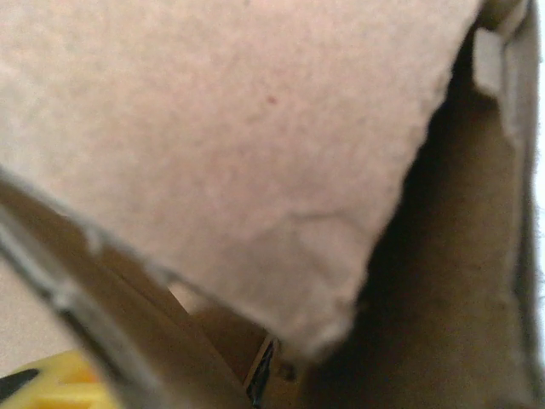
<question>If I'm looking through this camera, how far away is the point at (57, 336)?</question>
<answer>The distance from the camera to the point at (57, 336) is 15.8 cm.</answer>
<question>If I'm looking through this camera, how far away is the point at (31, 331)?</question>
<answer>The distance from the camera to the point at (31, 331) is 15.7 cm.</answer>
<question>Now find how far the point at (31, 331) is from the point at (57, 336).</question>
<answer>The estimated distance from the point at (31, 331) to the point at (57, 336) is 1.2 cm.</answer>
